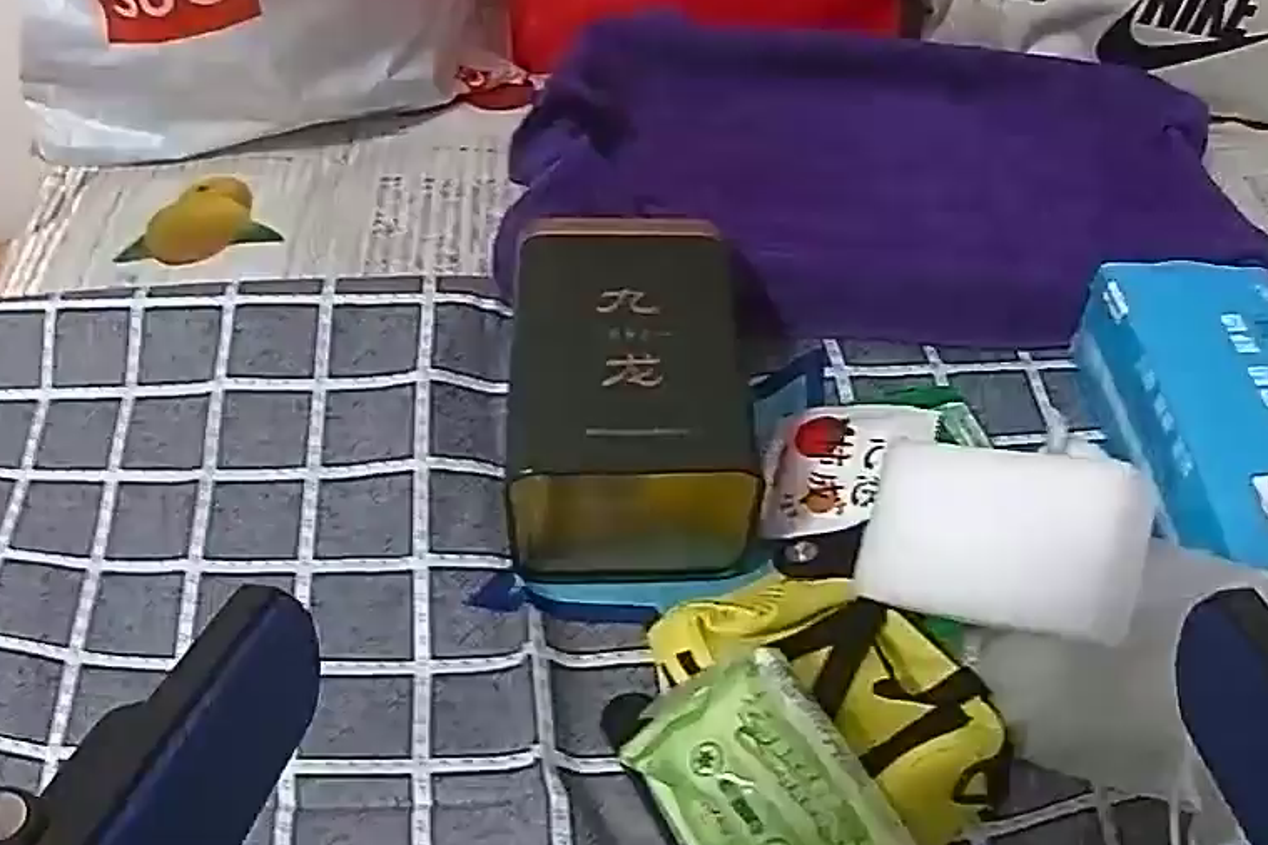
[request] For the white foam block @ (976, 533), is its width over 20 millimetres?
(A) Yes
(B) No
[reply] A
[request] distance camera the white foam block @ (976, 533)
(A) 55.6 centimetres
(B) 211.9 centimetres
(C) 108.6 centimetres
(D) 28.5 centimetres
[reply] D
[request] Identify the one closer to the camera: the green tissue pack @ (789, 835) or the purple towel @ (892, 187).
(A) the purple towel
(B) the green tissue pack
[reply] B
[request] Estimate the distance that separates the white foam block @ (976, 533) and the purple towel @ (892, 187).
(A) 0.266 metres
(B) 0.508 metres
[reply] A
